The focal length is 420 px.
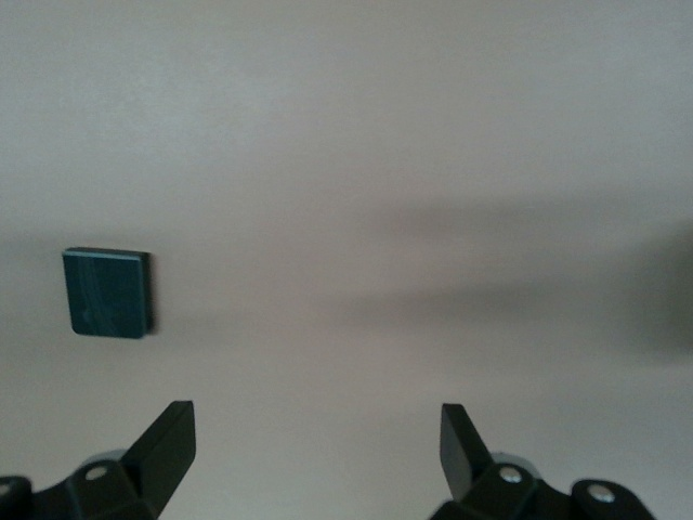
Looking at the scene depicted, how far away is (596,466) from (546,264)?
0.779ft

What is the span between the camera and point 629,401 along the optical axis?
1.384 ft

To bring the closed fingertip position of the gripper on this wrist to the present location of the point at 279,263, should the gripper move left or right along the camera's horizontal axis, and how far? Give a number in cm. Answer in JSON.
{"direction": "left", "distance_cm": 5.4}

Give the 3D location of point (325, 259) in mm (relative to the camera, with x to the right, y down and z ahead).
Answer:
(-22, -2, 389)

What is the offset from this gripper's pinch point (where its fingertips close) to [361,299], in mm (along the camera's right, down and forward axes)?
(22, -24, 235)

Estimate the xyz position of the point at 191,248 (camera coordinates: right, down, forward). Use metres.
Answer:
(-0.147, -0.012, 0.388)

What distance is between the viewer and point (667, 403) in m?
0.422

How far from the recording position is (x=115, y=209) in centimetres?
38.0

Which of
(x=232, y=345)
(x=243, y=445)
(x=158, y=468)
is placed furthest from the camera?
(x=243, y=445)

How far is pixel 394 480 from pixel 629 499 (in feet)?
1.323

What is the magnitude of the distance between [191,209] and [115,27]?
15.8cm

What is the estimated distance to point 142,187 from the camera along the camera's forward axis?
14.73 inches

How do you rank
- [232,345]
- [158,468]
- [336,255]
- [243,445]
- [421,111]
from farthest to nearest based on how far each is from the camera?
[243,445] → [232,345] → [336,255] → [421,111] → [158,468]

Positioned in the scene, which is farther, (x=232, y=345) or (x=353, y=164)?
(x=232, y=345)

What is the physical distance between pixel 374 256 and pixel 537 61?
212mm

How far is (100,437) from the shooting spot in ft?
1.457

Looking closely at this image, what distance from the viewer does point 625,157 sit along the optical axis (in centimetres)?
36.0

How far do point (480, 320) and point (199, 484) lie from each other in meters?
0.352

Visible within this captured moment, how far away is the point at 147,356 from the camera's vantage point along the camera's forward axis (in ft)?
1.372

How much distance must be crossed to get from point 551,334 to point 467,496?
13.79 inches

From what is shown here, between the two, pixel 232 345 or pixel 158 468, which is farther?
pixel 232 345

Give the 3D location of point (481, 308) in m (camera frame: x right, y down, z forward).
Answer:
(0.126, 0.044, 0.399)

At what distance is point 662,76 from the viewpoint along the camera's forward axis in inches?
13.48

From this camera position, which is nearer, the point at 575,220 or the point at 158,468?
the point at 158,468

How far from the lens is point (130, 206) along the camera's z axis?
0.378 metres

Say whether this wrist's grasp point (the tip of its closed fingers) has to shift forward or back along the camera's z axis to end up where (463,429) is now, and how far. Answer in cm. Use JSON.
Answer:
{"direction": "back", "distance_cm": 3.8}

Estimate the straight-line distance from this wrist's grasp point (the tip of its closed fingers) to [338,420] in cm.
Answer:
29.0
